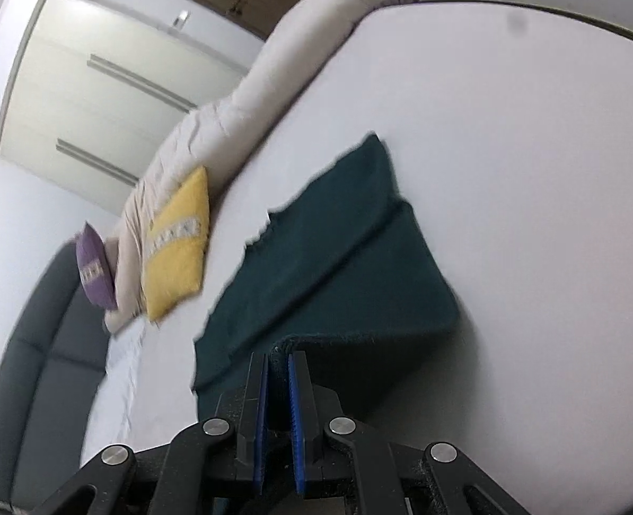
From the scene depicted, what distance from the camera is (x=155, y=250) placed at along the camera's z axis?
1056 millimetres

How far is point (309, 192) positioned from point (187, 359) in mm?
534

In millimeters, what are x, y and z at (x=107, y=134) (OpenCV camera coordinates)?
(-1732, -1103, 2254)

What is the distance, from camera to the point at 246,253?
72.2cm

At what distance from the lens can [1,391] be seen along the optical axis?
1111 mm

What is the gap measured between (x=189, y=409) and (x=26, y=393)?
1.574m

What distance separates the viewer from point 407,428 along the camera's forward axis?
0.857 feet

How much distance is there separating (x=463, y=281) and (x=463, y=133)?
187 millimetres

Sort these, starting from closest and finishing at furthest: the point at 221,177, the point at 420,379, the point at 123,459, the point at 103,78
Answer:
the point at 123,459, the point at 420,379, the point at 221,177, the point at 103,78

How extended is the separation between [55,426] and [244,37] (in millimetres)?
3180

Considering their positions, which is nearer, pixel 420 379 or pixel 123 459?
pixel 123 459

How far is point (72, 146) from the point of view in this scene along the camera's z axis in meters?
2.187

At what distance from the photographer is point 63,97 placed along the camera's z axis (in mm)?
1858

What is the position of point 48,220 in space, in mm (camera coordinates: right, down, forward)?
(-2260, -380, 2113)

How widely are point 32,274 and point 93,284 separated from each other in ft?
3.560

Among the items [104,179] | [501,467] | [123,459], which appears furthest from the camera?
[104,179]

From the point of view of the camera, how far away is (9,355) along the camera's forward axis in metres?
1.268

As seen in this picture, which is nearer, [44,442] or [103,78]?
[44,442]

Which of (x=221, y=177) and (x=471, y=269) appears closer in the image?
(x=471, y=269)

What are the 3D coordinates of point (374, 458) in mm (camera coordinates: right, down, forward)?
(15, 47, 67)

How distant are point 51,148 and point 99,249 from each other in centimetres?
169.1

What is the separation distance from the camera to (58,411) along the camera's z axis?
130.6cm

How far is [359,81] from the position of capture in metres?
0.638
